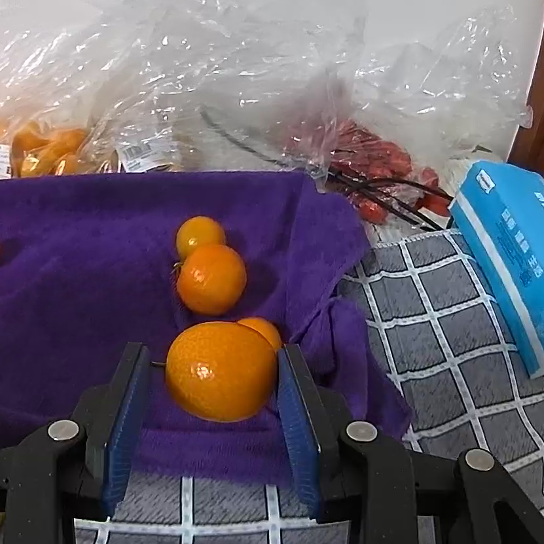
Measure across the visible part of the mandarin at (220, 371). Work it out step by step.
True size ≈ 2.9 cm
Endpoints: (220, 321), (220, 421)
Size in pixels = 421 − 321 = 100 px
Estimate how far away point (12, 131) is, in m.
0.361
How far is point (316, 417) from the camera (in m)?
0.082
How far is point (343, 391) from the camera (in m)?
0.182
